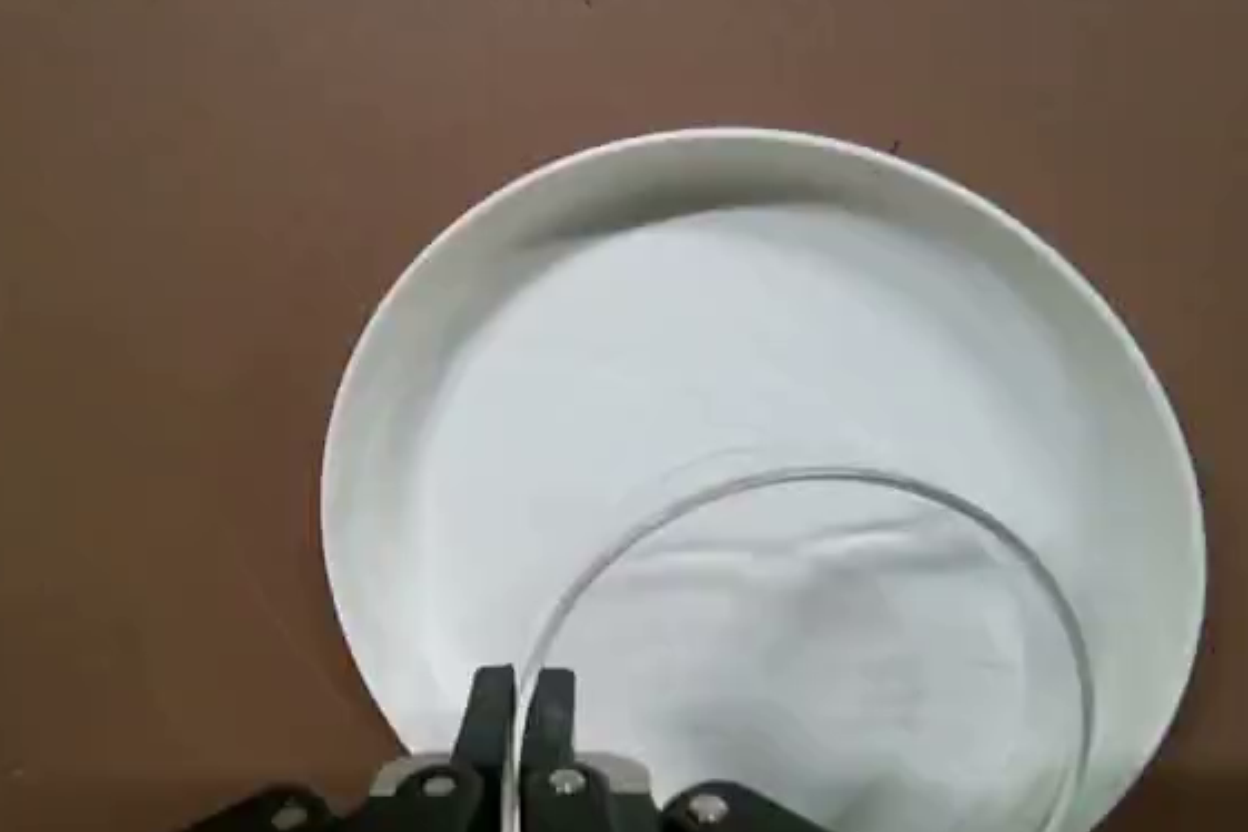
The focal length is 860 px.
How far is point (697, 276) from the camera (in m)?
0.18
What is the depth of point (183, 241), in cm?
21.8
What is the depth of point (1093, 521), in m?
0.17
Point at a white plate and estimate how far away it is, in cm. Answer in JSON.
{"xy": [666, 303], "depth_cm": 18.6}
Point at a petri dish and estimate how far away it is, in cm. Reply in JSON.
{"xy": [837, 639], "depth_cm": 19.3}
